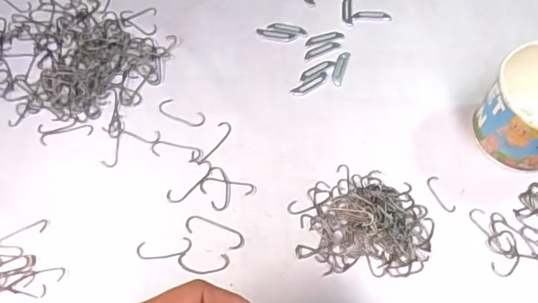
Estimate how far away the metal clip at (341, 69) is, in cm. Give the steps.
Edge pixels: (344, 52), (335, 85)
Real size ≈ 3.4 cm
Apparent size = √((344 - 335)² + (85 - 52)²) = 34 px
Focal length ≈ 450 px
Depth = focal length · real size / apparent size = 450 · 3.4 / 34 = 45.0 cm
